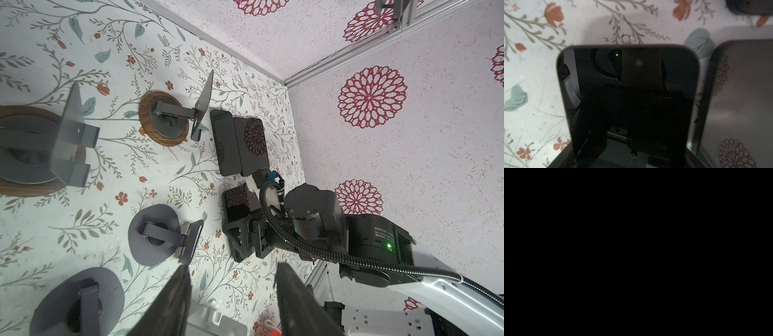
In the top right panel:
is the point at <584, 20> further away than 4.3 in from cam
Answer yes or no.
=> No
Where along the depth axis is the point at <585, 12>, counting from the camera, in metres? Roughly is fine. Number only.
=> 0.06
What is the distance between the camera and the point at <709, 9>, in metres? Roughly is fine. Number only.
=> 0.07
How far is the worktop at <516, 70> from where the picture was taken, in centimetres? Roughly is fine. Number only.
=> 7
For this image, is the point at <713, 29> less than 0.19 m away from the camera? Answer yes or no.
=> Yes
